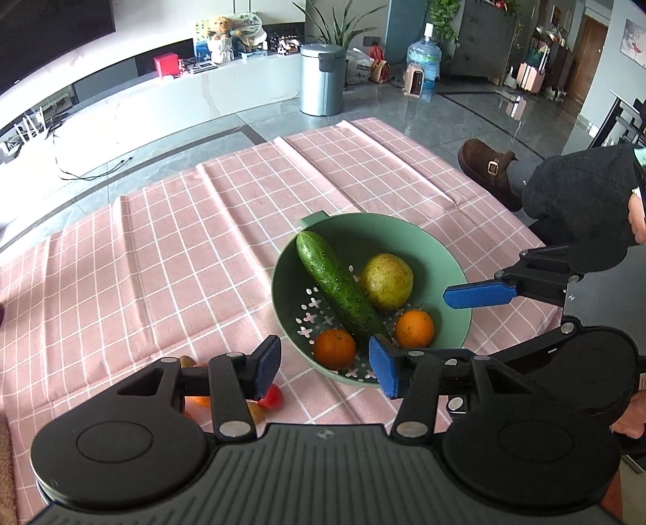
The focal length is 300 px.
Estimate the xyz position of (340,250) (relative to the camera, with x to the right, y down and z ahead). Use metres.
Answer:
(0.019, -0.022, 0.348)

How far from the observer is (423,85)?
1884 millimetres

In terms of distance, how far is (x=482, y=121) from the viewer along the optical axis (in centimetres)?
178.7

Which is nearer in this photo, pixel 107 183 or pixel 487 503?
pixel 487 503

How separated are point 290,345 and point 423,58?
237.8 centimetres

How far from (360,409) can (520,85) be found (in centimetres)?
426.6

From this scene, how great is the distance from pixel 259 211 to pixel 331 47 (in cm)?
135.5

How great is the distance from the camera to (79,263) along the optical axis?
36.7 cm

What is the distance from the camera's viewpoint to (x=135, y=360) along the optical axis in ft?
0.949

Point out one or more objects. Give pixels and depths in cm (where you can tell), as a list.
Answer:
- grey bin (323, 79): 133.7 cm
- red fruit (273, 398)
- green colander bowl (452, 263): 30.2 cm
- cucumber (335, 283): 29.4 cm
- yellow-green pear (386, 282): 30.6 cm

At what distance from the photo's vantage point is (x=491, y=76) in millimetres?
2425

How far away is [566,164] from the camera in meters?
0.411

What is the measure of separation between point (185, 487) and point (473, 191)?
0.599m

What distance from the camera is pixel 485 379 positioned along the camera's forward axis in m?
0.077

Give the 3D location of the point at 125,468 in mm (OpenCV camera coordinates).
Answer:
(-39, 39, 39)

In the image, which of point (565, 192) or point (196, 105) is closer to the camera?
point (565, 192)

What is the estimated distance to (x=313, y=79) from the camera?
1350mm

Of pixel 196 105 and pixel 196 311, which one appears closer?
pixel 196 311
